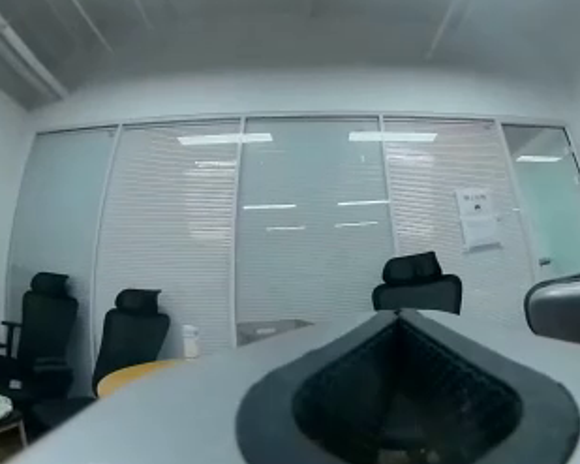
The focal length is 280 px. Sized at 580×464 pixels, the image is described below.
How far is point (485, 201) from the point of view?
1.769m

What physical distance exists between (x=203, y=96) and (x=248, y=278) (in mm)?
1481

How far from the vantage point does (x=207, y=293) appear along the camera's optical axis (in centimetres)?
195.3

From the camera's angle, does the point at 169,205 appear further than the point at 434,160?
Yes

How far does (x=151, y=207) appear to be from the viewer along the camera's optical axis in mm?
2113

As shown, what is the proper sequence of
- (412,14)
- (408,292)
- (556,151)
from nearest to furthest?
1. (408,292)
2. (556,151)
3. (412,14)

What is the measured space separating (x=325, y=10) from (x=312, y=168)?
5.535 ft

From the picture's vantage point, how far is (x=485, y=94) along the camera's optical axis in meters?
1.907

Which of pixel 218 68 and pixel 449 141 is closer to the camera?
pixel 449 141

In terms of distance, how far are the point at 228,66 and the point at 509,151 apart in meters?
2.588

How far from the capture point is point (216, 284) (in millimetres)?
1955

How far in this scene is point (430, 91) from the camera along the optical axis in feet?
6.513

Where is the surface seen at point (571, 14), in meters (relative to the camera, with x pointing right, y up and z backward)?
(2.780, 2.200, -1.358)

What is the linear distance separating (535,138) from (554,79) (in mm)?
914

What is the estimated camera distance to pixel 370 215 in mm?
1884

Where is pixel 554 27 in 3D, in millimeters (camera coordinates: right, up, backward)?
(2727, 2154, -1597)

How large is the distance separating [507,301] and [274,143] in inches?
81.49

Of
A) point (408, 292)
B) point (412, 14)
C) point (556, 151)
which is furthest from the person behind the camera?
point (412, 14)

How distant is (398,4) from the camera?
1.991 meters

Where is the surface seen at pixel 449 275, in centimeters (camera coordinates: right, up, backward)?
(79.9, -25.8, -132.5)

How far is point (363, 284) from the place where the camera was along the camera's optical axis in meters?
1.818

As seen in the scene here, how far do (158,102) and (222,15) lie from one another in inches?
43.45

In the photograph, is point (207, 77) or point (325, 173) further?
point (207, 77)
